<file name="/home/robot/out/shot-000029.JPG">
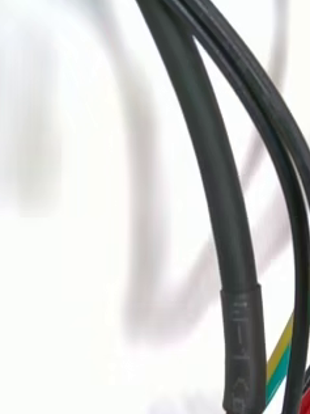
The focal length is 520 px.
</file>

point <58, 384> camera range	14.0 cm.
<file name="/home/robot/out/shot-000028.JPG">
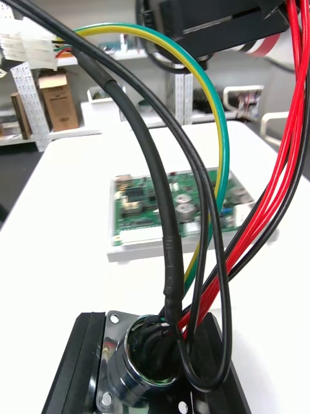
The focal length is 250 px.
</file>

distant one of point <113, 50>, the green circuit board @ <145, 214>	Point <113, 50>.
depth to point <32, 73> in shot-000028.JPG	221.9 cm.
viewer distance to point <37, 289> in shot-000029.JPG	12.8 cm.
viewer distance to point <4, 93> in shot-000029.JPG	11.1 cm.
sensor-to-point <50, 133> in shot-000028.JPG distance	243.3 cm.
